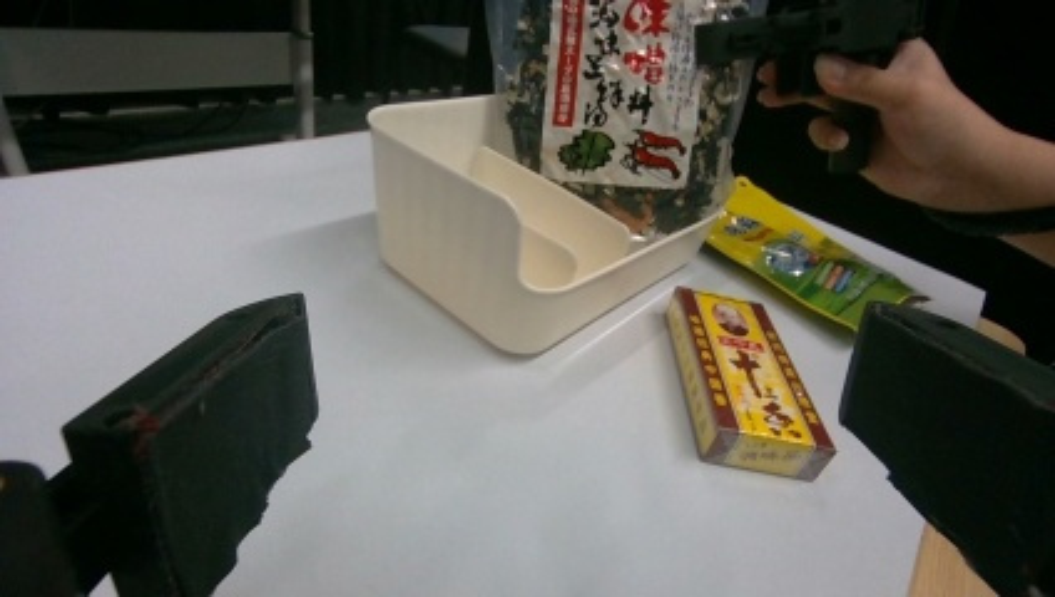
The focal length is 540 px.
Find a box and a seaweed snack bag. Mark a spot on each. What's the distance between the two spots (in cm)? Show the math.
Box: pixel (760, 429), depth ≈ 25.0 cm
Seaweed snack bag: pixel (620, 113), depth ≈ 34.3 cm
Difference across the image ≈ 18.5 cm
Depth difference = 34.3 − 25.0 = 9.3 cm
Distance = √(difference across the image² + depth difference²) = √(18.5² + 9.3²) = 20.7 cm
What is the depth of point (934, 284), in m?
0.49
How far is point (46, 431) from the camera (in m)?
0.20
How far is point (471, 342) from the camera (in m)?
0.29
